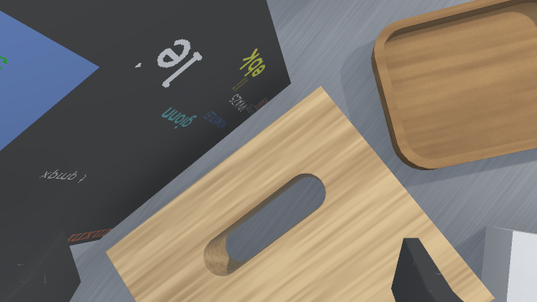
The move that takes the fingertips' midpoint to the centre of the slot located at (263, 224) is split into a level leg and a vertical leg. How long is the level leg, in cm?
0.6

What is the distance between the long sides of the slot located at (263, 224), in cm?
1.6

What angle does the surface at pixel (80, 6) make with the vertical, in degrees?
0

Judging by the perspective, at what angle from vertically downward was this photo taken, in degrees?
11

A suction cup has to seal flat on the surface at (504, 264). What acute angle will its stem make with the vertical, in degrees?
90

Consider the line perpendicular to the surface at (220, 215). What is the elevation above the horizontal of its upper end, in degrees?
90

